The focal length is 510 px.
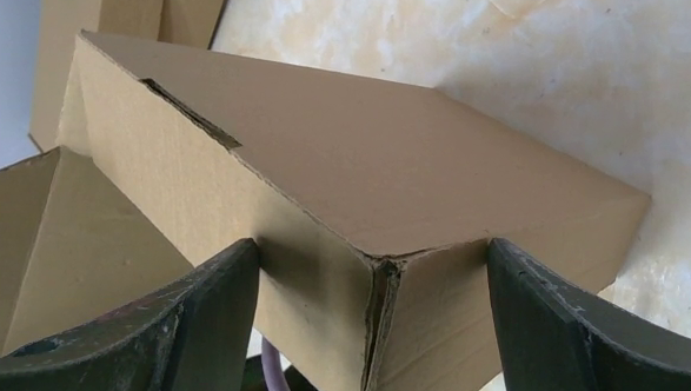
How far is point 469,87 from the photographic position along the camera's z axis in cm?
37.8

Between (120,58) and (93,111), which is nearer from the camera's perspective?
(120,58)

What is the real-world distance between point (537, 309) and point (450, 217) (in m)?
0.050

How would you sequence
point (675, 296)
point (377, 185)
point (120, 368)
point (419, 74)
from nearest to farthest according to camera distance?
point (120, 368), point (377, 185), point (675, 296), point (419, 74)

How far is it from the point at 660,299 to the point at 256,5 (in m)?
0.471

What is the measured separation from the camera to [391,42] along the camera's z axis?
1.402ft

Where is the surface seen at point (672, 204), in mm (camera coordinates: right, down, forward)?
(196, 5, 288)

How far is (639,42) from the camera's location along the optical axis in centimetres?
29.4

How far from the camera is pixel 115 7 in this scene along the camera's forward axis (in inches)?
20.48

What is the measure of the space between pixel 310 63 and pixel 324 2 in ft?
0.191

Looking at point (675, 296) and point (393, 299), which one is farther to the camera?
point (675, 296)

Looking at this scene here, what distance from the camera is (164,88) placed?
7.07 inches

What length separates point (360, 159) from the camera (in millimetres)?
171

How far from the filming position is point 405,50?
41.8 centimetres

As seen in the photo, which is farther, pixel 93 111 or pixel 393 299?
pixel 93 111

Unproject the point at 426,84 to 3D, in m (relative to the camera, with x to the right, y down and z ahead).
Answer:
(0.066, -0.090, 0.405)

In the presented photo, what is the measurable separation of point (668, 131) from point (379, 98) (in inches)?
6.88

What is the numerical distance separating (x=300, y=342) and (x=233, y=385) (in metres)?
0.023

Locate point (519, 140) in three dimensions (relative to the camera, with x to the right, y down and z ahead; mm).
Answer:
(112, -35, 316)

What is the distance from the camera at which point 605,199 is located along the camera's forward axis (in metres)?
0.238

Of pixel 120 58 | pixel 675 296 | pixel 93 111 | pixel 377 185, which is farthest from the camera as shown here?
pixel 675 296

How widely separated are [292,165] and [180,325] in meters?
0.066

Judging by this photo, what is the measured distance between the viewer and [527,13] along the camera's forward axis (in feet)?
1.125
